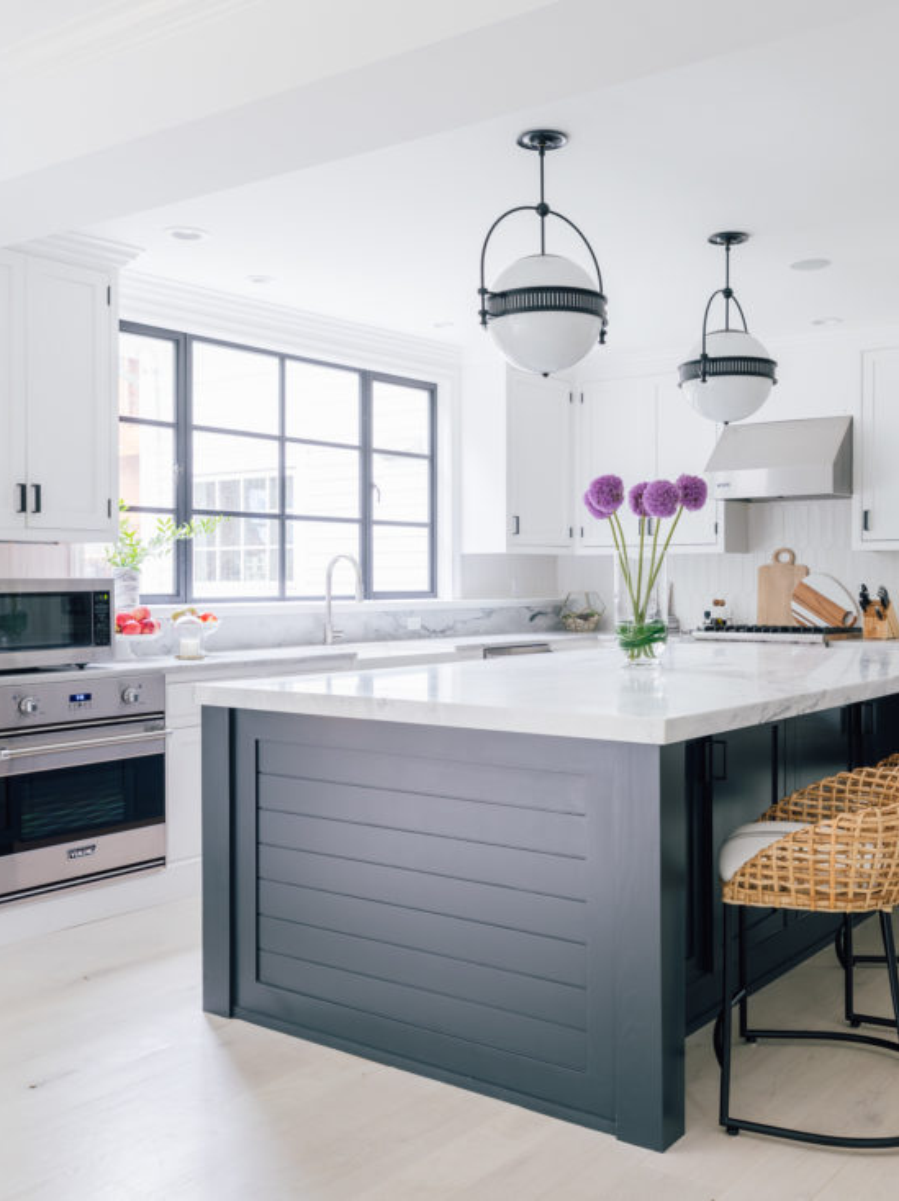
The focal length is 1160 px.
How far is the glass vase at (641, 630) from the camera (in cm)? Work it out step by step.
Edge pixels: (652, 601), (652, 665)
Actual size ≈ 18.1 cm
Size in the image = 665 - 601 = 64 px
Distance from the camera = focal length * actual size / size in the image = 1160 * 18.1 / 64 = 328.1 cm
